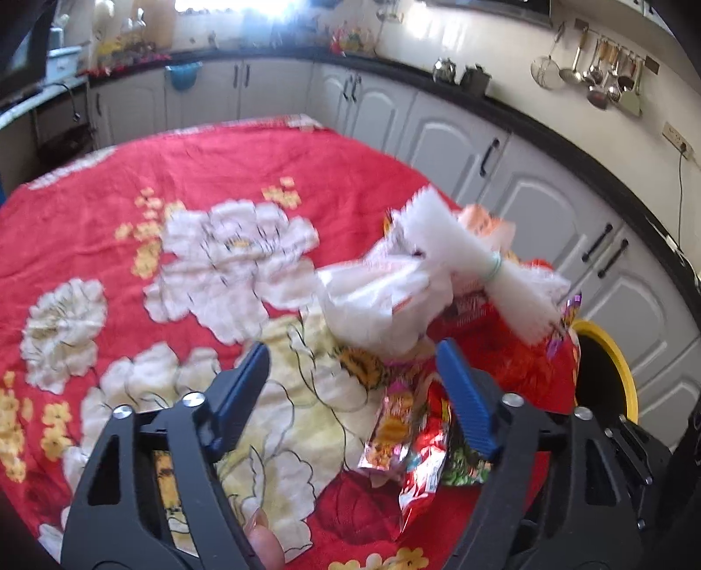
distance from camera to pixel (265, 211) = 27 cm
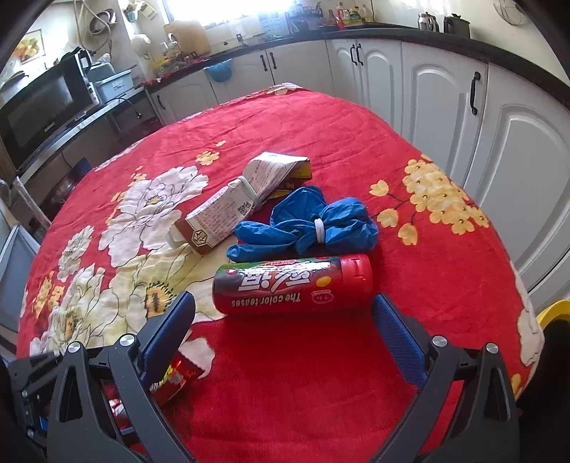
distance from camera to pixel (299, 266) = 12 cm
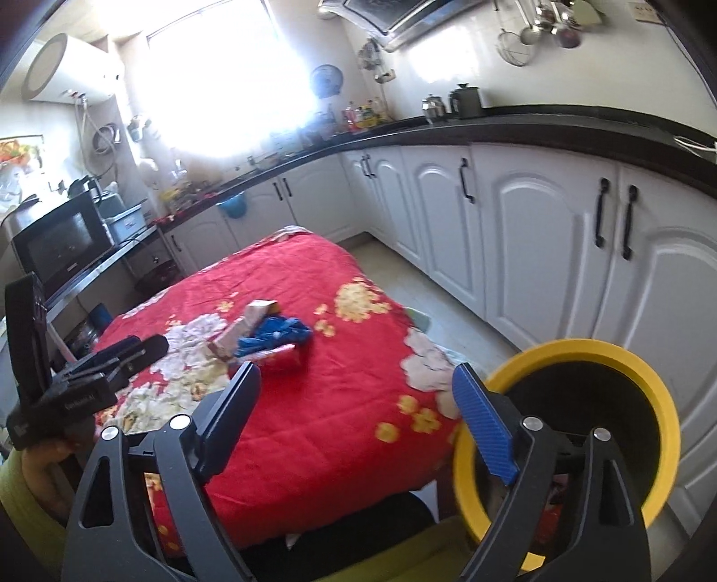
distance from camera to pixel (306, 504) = 18 cm
